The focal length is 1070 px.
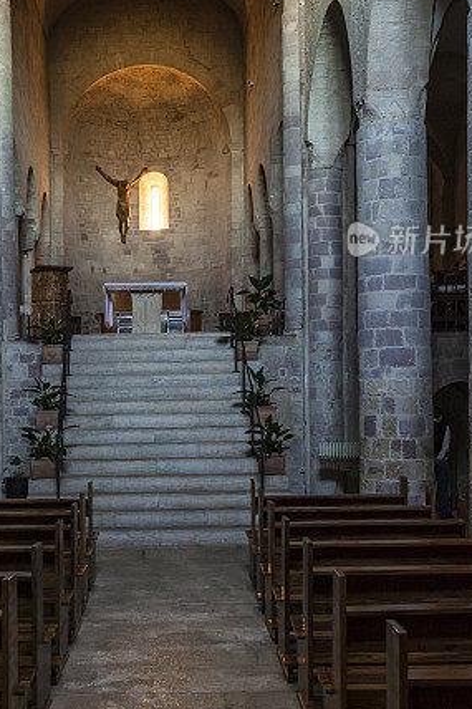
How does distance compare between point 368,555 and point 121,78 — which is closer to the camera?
point 368,555

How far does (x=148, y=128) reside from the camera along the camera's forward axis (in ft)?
88.7

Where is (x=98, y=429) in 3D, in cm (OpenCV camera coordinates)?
(-179, 97, 1406)

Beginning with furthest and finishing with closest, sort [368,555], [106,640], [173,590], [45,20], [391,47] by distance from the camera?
[45,20] → [391,47] → [173,590] → [106,640] → [368,555]

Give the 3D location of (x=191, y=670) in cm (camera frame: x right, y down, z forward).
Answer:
(-28, 187, 665)

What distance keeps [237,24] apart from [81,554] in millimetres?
18237

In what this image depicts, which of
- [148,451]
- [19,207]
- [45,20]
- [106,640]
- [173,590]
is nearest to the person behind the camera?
[106,640]

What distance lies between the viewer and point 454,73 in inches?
755

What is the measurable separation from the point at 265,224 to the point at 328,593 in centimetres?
1551

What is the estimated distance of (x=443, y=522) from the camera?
6.94 m

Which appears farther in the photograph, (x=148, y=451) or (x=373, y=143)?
(x=148, y=451)

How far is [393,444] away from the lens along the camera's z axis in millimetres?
11203

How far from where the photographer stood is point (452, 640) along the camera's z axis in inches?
164

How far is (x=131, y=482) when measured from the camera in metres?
12.6

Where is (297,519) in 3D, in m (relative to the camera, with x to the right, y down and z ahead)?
(0.40, 1.09, 7.38)

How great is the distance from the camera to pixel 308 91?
14.6m

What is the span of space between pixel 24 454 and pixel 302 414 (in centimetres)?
394

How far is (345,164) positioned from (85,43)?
11.8m

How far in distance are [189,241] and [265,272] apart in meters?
5.99

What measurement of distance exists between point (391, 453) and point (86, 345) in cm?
687

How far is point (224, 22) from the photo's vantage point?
2436 cm

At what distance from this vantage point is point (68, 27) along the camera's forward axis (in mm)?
24184

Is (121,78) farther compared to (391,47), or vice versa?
(121,78)
